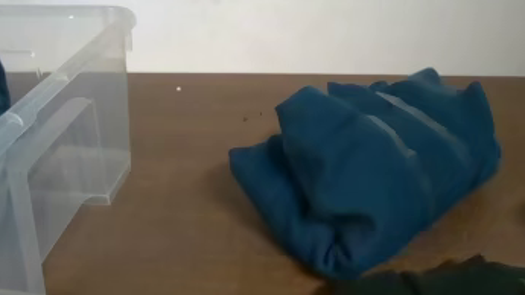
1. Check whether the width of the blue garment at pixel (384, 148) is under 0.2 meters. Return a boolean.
True
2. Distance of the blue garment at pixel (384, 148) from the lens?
0.305 meters.
